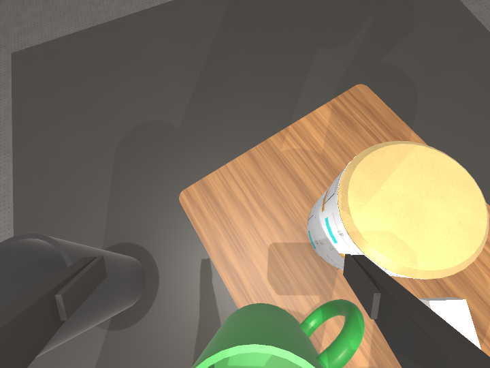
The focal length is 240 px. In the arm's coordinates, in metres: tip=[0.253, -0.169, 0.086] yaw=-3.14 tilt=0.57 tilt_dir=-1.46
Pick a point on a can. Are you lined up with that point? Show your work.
Can: at (401, 212)
Where the gripper would land: (247, 263)
Gap right in the picture ≈ 0.086 m
Gap up in the picture ≈ 0.025 m
Picture right, in the arm's axes = (cos(yaw), sin(yaw)) = (cos(-3.14), sin(-3.14)) = (-1.000, -0.002)
Picture up, in the arm's axes = (-sin(yaw), cos(yaw)) = (0.002, -1.000)
Move = gap right × picture right + gap up × picture up = 0.086 × (-1.000, -0.002) + 0.025 × (0.002, -1.000) = (-0.086, -0.025) m
Target = tip + move = (0.253, -0.169) + (-0.086, -0.025) = (0.167, -0.194) m
Distance to move = √((-0.086)² + (-0.025)²) = 0.090 m
Lined up (within 0.02 m)? 0.090 ≥ 0.02, so no
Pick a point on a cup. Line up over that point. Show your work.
Cup: at (45, 261)
Where the gripper would land: (247, 263)
Gap right in the picture ≈ -0.141 m
Gap up in the picture ≈ 0.002 m
Picture right, in the arm's axes = (cos(yaw), sin(yaw)) = (cos(-3.14), sin(-3.14)) = (-1.000, -0.002)
Picture up, in the arm's axes = (-sin(yaw), cos(yaw)) = (0.002, -1.000)
Move = gap right × picture right + gap up × picture up = -0.141 × (-1.000, -0.002) + 0.002 × (0.002, -1.000) = (0.141, -0.002) m
Target = tip + move = (0.253, -0.169) + (0.141, -0.002) = (0.394, -0.171) m
Distance to move = √(0.141² + (-0.002)²) = 0.141 m
Lined up already (within 0.02 m)? 0.141 ≥ 0.02, so no
